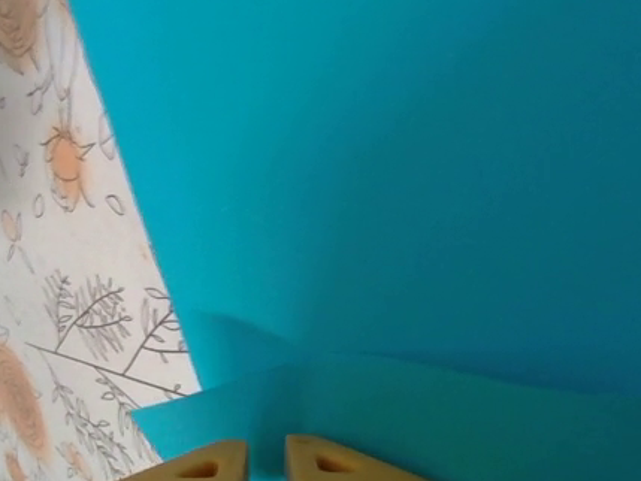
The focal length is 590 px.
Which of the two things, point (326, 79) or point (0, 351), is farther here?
point (0, 351)

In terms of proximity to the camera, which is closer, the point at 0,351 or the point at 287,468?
the point at 287,468

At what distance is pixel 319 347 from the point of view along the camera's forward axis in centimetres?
8.6

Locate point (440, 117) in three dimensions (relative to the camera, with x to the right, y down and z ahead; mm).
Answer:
(13, -13, 66)

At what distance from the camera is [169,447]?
0.114m

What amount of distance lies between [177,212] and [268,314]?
0.026 m

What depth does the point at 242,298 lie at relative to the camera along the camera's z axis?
96mm

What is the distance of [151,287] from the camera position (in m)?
0.117

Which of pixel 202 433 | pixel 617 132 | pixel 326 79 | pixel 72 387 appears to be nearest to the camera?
pixel 617 132

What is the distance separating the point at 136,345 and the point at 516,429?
8.7 centimetres

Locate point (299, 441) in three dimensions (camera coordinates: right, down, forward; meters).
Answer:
(-0.003, 0.030, 0.087)

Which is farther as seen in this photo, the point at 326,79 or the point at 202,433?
the point at 202,433

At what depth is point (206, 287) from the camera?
103 mm

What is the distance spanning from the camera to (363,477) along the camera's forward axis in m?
0.077

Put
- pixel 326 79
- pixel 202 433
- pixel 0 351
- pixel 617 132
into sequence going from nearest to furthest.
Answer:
1. pixel 617 132
2. pixel 326 79
3. pixel 202 433
4. pixel 0 351

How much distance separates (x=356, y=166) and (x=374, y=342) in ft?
0.077

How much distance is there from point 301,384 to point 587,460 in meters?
0.041

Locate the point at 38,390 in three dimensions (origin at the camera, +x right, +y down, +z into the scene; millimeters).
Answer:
(-93, 50, 185)

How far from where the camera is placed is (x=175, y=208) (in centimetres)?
10.3

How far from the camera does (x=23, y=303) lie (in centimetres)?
17.1

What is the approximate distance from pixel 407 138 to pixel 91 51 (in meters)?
0.070

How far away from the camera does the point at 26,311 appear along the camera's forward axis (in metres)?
0.172

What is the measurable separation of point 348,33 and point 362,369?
0.043 meters
